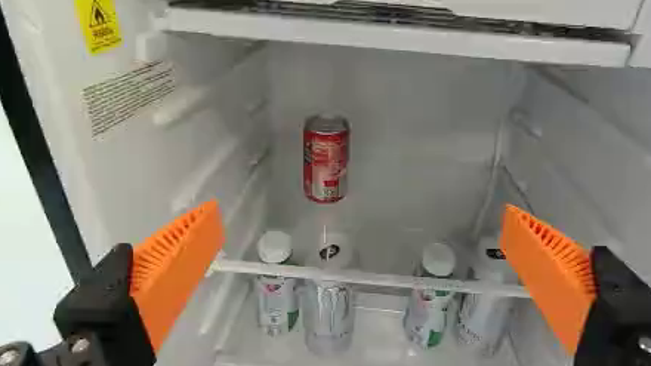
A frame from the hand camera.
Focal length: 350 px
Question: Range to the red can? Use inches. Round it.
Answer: 17 in, roughly.

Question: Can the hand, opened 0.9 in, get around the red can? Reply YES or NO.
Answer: NO

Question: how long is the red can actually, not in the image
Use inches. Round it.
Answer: My estimate is 4 in.

